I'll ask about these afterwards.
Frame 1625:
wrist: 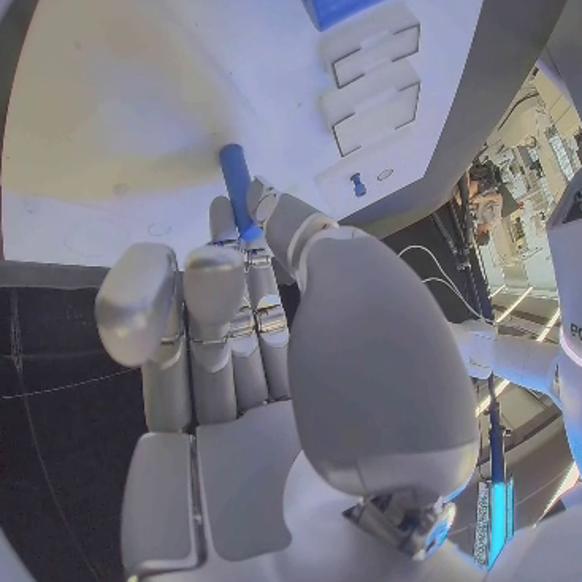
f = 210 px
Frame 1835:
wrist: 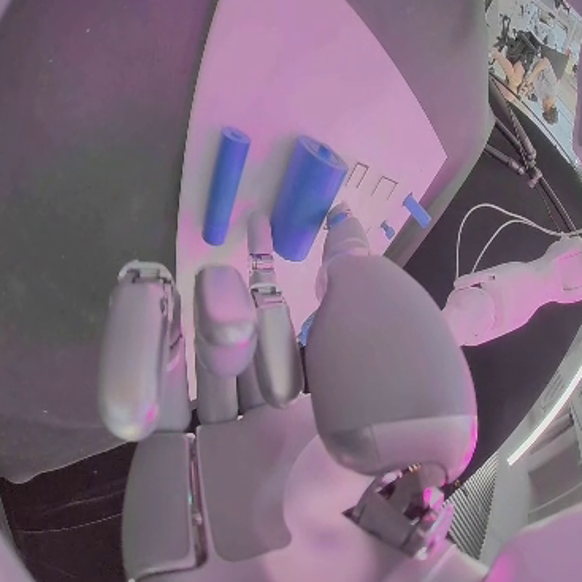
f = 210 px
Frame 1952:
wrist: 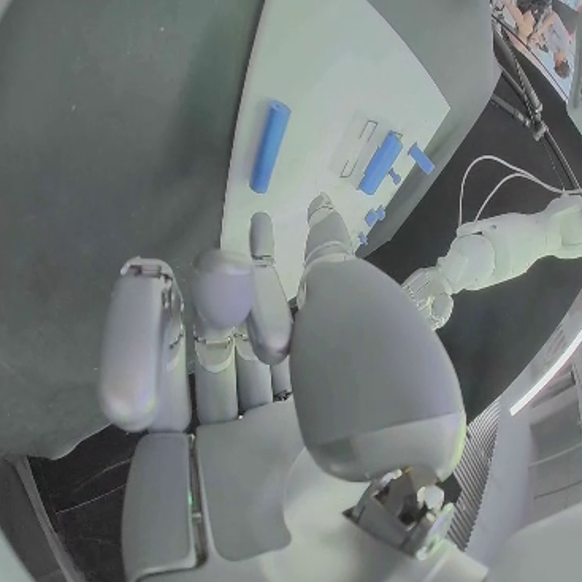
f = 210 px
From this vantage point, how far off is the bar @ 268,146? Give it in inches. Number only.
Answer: 4.5
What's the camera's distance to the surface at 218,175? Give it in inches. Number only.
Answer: 5.1
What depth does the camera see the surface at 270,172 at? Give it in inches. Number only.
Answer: 5.0
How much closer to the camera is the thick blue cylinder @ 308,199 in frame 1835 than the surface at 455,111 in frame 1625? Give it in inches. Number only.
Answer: 1.7
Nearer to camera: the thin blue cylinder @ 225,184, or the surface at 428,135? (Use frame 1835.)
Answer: thin blue cylinder @ 225,184
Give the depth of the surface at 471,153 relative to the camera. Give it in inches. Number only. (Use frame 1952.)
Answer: 19.9
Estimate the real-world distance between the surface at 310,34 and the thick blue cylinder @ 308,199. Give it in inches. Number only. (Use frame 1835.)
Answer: 2.8
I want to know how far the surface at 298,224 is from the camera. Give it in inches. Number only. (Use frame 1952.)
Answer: 9.5
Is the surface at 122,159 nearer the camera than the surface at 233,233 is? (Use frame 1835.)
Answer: yes
